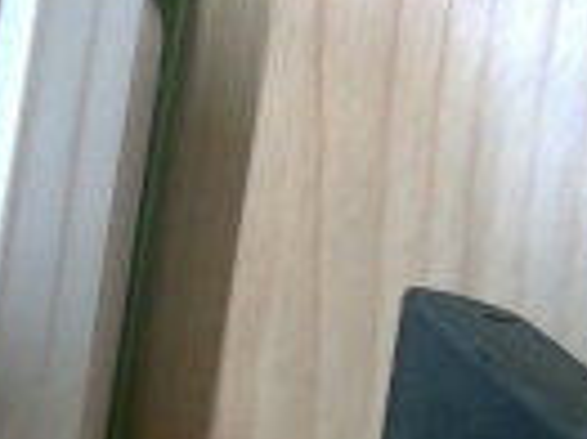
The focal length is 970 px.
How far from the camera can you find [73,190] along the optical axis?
13.1 centimetres

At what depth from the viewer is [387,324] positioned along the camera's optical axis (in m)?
0.153

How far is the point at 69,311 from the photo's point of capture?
13.0 centimetres

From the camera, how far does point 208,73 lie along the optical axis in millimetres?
191

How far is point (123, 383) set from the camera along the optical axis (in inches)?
7.18

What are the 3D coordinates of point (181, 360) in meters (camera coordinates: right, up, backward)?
(-0.021, -0.026, -0.178)

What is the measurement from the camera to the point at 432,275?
15.1 cm

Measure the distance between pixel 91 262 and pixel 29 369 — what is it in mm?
18

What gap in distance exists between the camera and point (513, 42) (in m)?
0.153

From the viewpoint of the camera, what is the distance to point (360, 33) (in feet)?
0.557

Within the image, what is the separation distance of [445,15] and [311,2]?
27 millimetres

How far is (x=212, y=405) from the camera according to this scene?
17.0cm

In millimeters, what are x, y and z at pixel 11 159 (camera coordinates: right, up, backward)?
(-36, 8, -121)

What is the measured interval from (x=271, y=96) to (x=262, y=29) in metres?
0.014

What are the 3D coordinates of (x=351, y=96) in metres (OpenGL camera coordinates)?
(0.008, 0.020, -0.168)
